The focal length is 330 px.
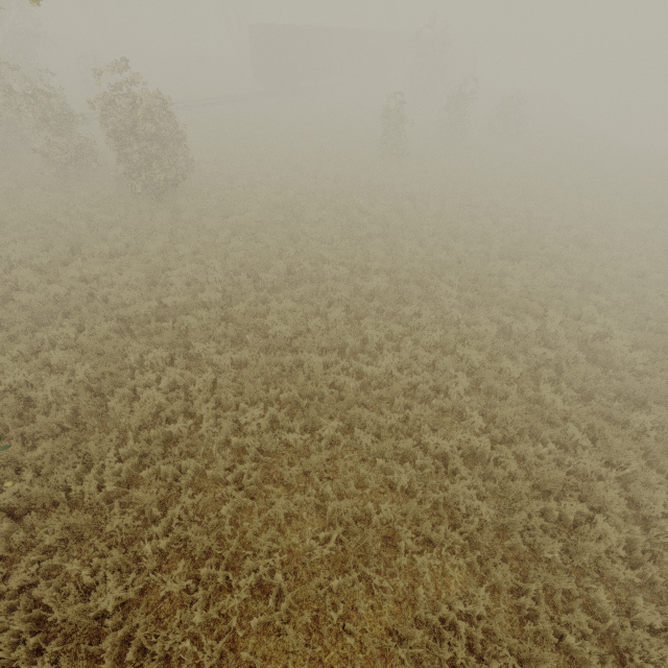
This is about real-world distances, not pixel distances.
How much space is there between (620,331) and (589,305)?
3.87 ft

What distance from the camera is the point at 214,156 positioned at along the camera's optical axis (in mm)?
19188

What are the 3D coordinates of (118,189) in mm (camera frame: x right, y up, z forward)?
(-9866, 6617, 15289)

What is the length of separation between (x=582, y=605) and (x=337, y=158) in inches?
840

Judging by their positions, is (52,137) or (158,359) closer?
(158,359)

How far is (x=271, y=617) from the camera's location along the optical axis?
15.6 ft

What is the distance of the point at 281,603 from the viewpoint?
506cm

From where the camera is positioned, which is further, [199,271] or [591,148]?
[591,148]

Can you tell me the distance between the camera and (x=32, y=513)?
5574mm

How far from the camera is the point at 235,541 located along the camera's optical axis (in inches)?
211

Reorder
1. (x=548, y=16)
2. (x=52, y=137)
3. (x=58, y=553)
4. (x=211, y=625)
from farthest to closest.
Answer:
(x=548, y=16)
(x=52, y=137)
(x=58, y=553)
(x=211, y=625)

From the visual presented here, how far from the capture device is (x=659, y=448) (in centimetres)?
709

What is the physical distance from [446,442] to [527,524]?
1.83 meters

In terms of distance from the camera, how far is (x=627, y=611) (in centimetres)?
527

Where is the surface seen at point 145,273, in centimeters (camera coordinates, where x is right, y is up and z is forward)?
(-570, 182, 1011)

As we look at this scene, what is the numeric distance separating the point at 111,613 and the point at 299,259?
930 centimetres

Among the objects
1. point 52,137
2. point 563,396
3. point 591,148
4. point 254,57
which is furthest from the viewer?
point 254,57

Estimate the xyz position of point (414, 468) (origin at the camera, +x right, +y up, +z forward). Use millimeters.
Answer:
(1632, -2706, 6738)

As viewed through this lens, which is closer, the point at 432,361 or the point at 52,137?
the point at 432,361

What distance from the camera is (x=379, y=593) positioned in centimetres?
510
